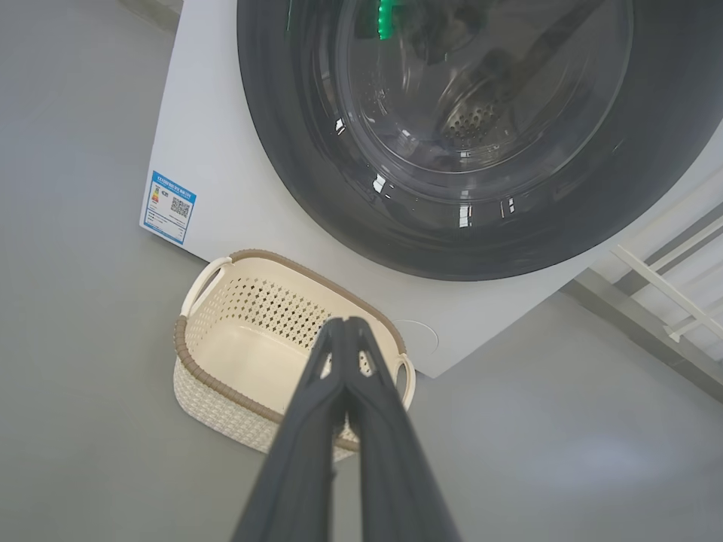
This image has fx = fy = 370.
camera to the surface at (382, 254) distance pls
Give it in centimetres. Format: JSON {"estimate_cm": 46.4}
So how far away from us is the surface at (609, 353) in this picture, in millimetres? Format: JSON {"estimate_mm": 1264}
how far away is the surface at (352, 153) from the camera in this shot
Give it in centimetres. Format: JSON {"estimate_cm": 42.3}
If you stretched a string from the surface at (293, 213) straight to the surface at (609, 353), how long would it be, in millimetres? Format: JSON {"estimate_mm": 1276}
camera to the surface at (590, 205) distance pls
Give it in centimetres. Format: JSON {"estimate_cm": 38.8}
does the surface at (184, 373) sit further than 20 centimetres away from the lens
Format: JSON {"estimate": true}
